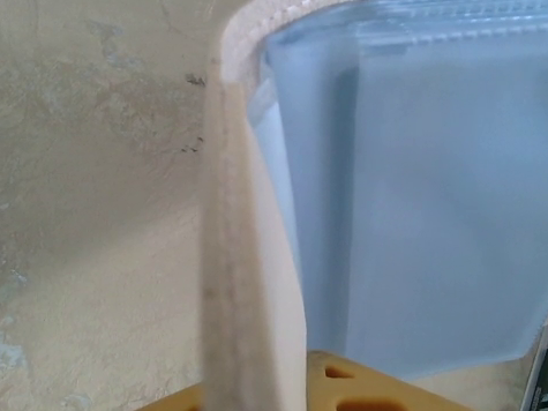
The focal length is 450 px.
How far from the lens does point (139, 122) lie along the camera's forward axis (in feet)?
1.193

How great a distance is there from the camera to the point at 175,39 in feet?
1.453

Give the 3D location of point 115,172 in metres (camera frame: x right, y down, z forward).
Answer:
(-0.114, -0.024, 0.329)

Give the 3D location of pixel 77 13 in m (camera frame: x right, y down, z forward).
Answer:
(-0.170, -0.166, 0.392)

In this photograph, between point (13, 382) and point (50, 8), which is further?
point (50, 8)

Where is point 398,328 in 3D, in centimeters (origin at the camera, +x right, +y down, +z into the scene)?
(3.1, 3.1, 11.2)

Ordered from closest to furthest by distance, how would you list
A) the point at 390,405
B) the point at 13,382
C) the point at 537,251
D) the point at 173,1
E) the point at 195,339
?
the point at 390,405, the point at 537,251, the point at 13,382, the point at 195,339, the point at 173,1

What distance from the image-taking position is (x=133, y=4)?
438mm

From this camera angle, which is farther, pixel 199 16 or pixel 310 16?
pixel 199 16

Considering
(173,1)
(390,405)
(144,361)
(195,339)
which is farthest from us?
(173,1)

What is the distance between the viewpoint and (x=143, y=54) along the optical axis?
40.9 cm

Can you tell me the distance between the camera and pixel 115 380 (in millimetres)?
257

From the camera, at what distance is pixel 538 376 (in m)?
0.461

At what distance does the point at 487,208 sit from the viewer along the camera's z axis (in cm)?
9.3

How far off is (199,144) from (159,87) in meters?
0.065

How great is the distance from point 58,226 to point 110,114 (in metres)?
0.108

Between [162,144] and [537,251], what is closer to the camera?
[537,251]

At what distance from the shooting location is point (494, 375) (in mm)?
426

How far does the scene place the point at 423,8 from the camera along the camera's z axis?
7.3cm

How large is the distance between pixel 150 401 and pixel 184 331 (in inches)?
1.83

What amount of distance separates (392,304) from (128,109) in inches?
12.37

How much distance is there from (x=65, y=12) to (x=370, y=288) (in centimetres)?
39.1
